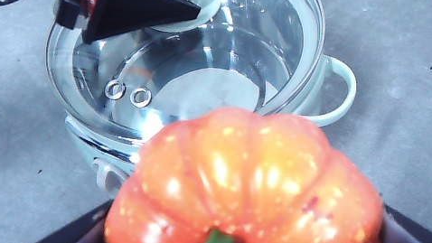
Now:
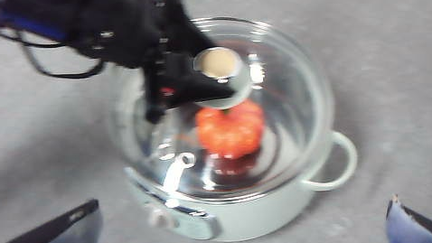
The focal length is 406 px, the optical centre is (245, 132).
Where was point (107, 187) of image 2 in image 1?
[59, 156]
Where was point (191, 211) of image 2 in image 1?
hidden
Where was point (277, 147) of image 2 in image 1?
[258, 94]
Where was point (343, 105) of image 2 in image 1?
[341, 50]
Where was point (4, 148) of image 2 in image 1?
out of view
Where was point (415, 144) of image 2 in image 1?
[428, 87]
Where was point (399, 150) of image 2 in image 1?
[410, 95]
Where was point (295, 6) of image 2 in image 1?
out of view
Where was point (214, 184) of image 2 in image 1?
hidden
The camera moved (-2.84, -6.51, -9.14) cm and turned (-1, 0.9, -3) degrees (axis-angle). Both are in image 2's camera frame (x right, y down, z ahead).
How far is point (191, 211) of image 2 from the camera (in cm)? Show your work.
Same point in image 1: hidden, so can't triangulate
Depth ≈ 39.7 cm
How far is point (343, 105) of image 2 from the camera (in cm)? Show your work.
Same point in image 1: (341, 50)
Lens distortion: small
Without the rotation = (341, 50) rotated by (1, -0.9, 3) degrees = (339, 48)
Shift in y = 48 − 105 = -57 px
Pixels from centre = 48 − 132 = -84 px
Depth = (focal length × move down − pixels from centre × move ahead) ÷ shift = (406 × (-6.51) − (-84) × (-9.14)) ÷ (-57) = (-2643.06 − 767.76) ÷ (-57) = -3410.82 ÷ (-57) = 59.8 cm
